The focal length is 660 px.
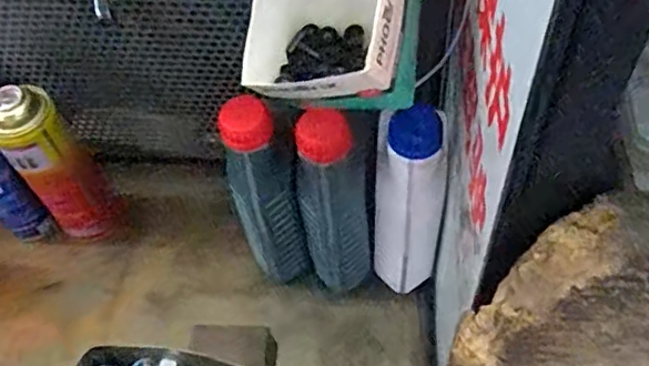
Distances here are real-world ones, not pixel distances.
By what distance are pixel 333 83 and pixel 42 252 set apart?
56.4cm

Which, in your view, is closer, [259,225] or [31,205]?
[259,225]

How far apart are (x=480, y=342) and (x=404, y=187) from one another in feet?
0.815

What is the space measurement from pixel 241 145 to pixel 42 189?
11.61 inches

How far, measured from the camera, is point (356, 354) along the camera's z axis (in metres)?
0.707

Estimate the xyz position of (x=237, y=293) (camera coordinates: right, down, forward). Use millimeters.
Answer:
(-101, 129, 776)

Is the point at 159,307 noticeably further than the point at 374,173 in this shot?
Yes

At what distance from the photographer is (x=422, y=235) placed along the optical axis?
2.186ft

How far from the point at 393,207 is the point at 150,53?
32.7cm

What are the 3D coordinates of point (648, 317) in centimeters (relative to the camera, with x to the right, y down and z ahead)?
(15.9, 6.6, 32.3)

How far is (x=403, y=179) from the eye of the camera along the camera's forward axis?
0.591 metres

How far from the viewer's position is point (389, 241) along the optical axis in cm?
67.5

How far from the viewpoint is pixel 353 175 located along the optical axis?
0.613 m

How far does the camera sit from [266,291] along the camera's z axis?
30.52 inches

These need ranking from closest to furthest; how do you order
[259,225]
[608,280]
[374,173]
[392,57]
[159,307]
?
[608,280] → [392,57] → [374,173] → [259,225] → [159,307]

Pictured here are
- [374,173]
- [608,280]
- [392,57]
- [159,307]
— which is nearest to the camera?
[608,280]

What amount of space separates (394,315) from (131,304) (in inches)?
11.95

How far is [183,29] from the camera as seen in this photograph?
2.296 ft

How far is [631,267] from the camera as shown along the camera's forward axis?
0.299 meters

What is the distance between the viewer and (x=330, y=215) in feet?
2.124

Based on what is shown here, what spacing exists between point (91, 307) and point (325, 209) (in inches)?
12.80

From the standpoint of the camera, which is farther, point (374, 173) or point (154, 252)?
point (154, 252)

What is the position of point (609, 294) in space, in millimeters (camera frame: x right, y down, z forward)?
(135, 53, 313)
